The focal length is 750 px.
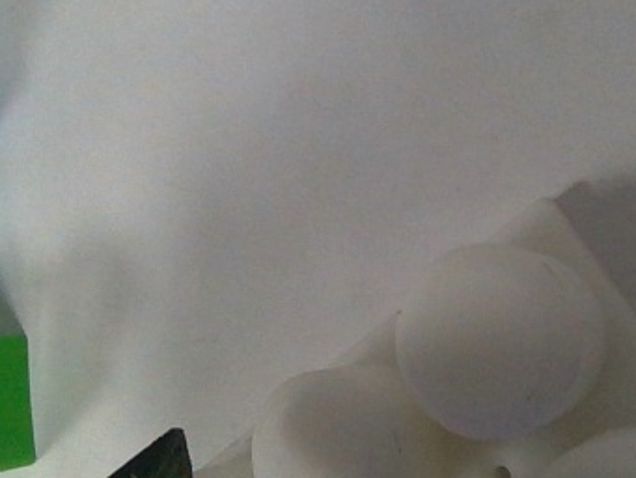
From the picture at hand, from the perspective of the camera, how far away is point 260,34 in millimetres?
155

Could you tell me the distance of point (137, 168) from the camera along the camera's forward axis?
0.178 meters

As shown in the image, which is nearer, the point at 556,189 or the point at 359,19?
the point at 556,189

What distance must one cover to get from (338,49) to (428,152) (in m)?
0.028

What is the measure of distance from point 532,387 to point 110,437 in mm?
123

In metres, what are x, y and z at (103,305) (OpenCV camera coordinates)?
(-0.051, 0.016, 0.185)

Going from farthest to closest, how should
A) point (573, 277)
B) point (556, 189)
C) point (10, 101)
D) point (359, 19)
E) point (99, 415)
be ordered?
1. point (10, 101)
2. point (99, 415)
3. point (359, 19)
4. point (556, 189)
5. point (573, 277)

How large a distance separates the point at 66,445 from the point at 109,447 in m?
0.015

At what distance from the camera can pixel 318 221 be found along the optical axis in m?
0.147

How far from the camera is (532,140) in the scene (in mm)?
120

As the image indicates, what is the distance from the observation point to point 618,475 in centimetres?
8.1

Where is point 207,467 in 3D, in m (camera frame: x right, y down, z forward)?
(-0.019, 0.040, 0.131)

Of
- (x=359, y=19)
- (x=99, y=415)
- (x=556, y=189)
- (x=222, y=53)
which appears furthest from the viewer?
(x=99, y=415)

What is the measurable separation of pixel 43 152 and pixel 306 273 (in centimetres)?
8.7

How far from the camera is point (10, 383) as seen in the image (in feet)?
0.669

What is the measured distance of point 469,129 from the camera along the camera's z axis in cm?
12.7

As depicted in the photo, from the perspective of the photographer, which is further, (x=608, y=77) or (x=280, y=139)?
(x=280, y=139)

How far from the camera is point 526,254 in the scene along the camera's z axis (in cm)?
9.4

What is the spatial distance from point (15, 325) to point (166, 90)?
0.079 m

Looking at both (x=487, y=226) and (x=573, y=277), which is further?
(x=487, y=226)

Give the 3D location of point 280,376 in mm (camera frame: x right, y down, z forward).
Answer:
(-7, 28, 152)

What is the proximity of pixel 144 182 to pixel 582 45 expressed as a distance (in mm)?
103

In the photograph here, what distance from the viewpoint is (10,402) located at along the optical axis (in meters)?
0.203
